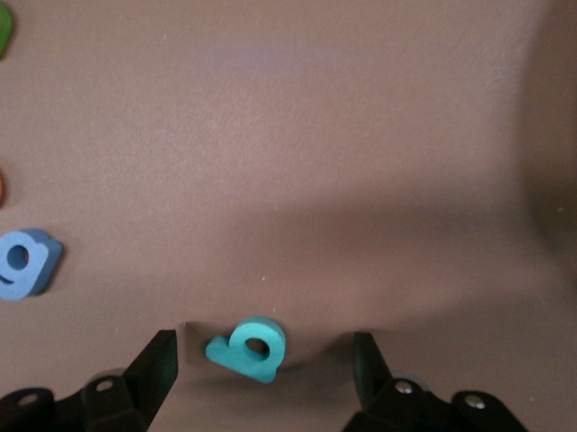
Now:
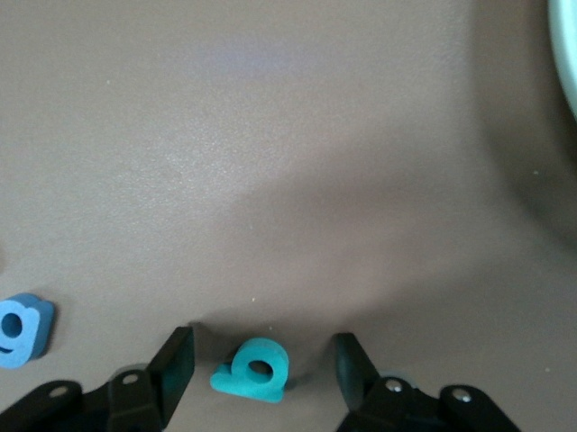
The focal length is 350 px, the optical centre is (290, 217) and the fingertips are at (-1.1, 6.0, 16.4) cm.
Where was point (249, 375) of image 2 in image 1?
[245, 351]
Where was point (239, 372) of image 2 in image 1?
[236, 346]
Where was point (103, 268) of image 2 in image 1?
[120, 219]
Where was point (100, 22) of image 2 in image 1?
out of view
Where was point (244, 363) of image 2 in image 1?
[243, 338]
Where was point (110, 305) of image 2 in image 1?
[119, 257]
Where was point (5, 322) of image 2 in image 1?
[11, 253]
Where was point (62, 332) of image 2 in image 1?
[66, 274]
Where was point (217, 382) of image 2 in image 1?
[213, 352]
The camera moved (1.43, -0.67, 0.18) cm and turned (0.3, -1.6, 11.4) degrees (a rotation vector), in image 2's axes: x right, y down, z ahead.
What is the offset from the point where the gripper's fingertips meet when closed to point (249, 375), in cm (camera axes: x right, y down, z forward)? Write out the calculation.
In image 1: (245, 351)
Lens distortion: small
With the camera's turn undone = (245, 351) rotated by (-0.3, 1.6, -11.4) degrees = (282, 358)
Shift in x = 282 − 249 = 33 px
Pixels from centre = 282 − 290 = -8 px
Depth = (focal length × move right − pixels from centre × move ahead) / shift = (350 × 1.43 − (-8) × 0.18) / 33 = (500.5 − (-1.44)) / 33 = 501.94 / 33 = 15.2 cm
Right of the camera = (x − centre x) × depth / focal length = (249 − 290) × 15.2 / 350 = -1.8 cm
Down from the camera = (y − centre y) × depth / focal length = (375 − 217) × 15.2 / 350 = 6.9 cm
From the fingertips = (right, down, depth) − fingertips = (-1.8, 6.9, 15.2) − (-1.1, 6.0, 16.4) = (-0.7, 0.9, -1.2) cm
Between the fingers? yes
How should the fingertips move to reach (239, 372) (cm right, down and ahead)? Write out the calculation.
In image 1: (236, 346)
Lens distortion: small
With the camera's turn undone = (236, 346) rotated by (-0.3, 1.6, -11.4) degrees = (272, 355)
Shift in x = 272 − 239 = 33 px
Pixels from centre = 272 − 290 = -18 px
Depth = (focal length × move right − pixels from centre × move ahead) / shift = (350 × 1.43 − (-18) × 0.18) / 33 = (500.5 − (-3.24)) / 33 = 503.74 / 33 = 15.3 cm
Right of the camera = (x − centre x) × depth / focal length = (239 − 290) × 15.3 / 350 = -2.2 cm
Down from the camera = (y − centre y) × depth / focal length = (372 − 217) × 15.3 / 350 = 6.8 cm
From the fingertips = (right, down, depth) − fingertips = (-2.2, 6.8, 15.3) − (-1.1, 6.0, 16.4) = (-1.1, 0.8, -1.1) cm
Between the fingers? yes
